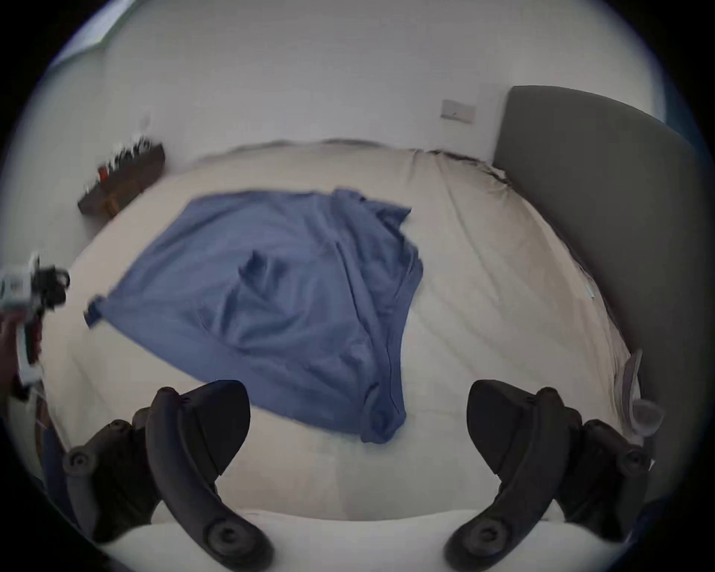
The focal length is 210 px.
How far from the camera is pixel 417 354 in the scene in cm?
23.1

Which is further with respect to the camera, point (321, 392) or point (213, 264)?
point (213, 264)

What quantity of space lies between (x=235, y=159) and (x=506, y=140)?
4.311ft

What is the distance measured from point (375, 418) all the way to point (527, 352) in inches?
9.04

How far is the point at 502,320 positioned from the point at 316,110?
3.981 feet

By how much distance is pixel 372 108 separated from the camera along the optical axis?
2.691 feet

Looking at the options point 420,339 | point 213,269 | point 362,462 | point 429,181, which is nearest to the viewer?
point 362,462

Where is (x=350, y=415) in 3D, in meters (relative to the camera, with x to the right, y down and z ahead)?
(-0.007, 0.126, 0.183)

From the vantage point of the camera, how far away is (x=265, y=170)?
2.051 ft

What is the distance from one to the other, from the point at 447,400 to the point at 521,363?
12.6cm

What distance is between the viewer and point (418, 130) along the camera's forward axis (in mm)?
876

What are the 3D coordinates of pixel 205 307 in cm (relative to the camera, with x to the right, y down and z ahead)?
(-21.2, 2.9, 24.7)

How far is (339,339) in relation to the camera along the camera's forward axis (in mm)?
232

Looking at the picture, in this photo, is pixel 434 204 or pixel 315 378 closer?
pixel 315 378

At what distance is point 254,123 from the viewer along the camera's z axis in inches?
35.31

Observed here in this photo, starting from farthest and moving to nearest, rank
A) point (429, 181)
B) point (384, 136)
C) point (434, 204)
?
1. point (384, 136)
2. point (429, 181)
3. point (434, 204)

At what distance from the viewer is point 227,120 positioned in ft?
2.829

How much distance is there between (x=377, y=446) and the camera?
0.543 ft

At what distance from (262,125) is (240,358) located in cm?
129.2

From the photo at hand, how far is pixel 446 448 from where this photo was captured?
0.527ft

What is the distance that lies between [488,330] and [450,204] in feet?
1.194

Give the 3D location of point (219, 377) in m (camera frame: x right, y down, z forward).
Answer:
(-0.156, 0.103, 0.193)
